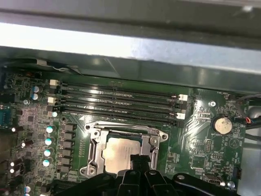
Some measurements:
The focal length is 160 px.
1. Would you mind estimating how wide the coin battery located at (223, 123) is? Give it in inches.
The physical width of the coin battery located at (223, 123) comes out to 0.8 inches.
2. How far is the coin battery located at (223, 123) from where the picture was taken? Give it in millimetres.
The camera sees the coin battery located at (223, 123) at a depth of 190 millimetres.
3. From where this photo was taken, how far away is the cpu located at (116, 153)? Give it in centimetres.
The depth of the cpu located at (116, 153) is 19.4 centimetres.
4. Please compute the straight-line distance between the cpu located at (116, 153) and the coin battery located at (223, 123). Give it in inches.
As the crow flies, the cpu located at (116, 153) to the coin battery located at (223, 123) is 5.2 inches.
